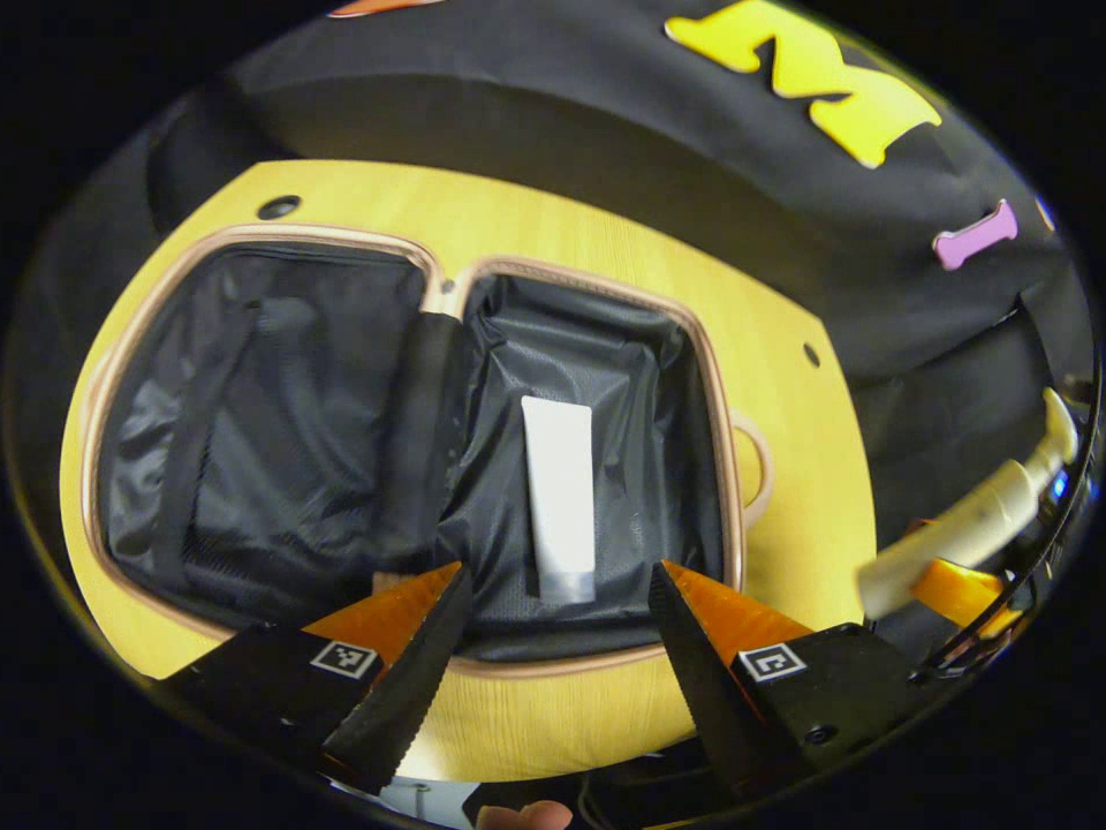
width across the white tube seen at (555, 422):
45 mm.
